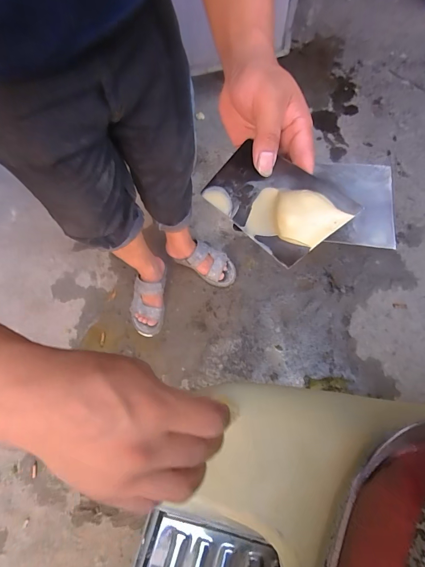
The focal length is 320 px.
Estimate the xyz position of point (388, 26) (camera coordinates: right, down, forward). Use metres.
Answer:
(0.808, -1.183, 1.476)

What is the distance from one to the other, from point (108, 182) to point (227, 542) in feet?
1.92

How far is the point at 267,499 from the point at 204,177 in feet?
3.82

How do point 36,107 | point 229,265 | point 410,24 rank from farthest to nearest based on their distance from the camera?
point 410,24 → point 229,265 → point 36,107

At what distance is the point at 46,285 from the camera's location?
1.05m

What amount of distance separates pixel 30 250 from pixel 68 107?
778 millimetres

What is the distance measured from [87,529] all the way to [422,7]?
2.39 meters

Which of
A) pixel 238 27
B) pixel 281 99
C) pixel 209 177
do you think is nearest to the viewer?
pixel 281 99

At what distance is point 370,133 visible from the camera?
123.4cm

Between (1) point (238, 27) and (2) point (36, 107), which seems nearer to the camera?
(1) point (238, 27)

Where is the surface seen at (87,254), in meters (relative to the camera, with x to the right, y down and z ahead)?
(-0.437, -0.102, 1.127)

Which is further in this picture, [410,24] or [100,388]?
[410,24]

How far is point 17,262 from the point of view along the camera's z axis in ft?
3.46

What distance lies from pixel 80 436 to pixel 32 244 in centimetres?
110.1

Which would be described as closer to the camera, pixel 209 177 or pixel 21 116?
pixel 21 116

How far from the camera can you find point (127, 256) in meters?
0.86

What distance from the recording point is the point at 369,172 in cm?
28.2

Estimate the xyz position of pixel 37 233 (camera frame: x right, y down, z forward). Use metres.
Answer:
(-0.612, -0.174, 1.124)

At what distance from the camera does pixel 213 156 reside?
1.28 meters

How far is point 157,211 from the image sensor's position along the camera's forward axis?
843 millimetres

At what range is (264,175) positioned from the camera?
0.961ft

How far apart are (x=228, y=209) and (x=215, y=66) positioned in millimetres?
1104

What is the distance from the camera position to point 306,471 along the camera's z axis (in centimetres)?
24.0
